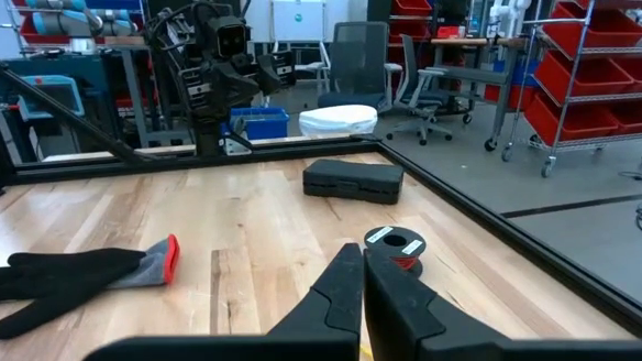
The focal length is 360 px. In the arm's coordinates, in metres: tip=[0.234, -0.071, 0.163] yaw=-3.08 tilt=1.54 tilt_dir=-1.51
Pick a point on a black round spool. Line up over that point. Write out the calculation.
Black round spool: pixel (397, 241)
Spot straight below the gripper: below the picture
Gap right in the picture ≈ 0.062 m
Gap up in the picture ≈ 0.259 m
Picture right, in the arm's axes = (cos(yaw), sin(yaw)) = (cos(-3.08), sin(-3.08)) = (-0.998, -0.062)
Picture up, in the arm's axes = (-sin(yaw), cos(yaw)) = (0.062, -0.998)
Move = gap right × picture right + gap up × picture up = 0.062 × (-0.998, -0.062) + 0.259 × (0.062, -0.998) = (-0.046, -0.262) m
Target = tip + move = (0.234, -0.071) + (-0.046, -0.262) = (0.188, -0.333) m
Distance to move = √((-0.046)² + (-0.262)²) = 0.266 m
Lined up before moving (within 0.02 m)? 0.266 ≥ 0.02, so no
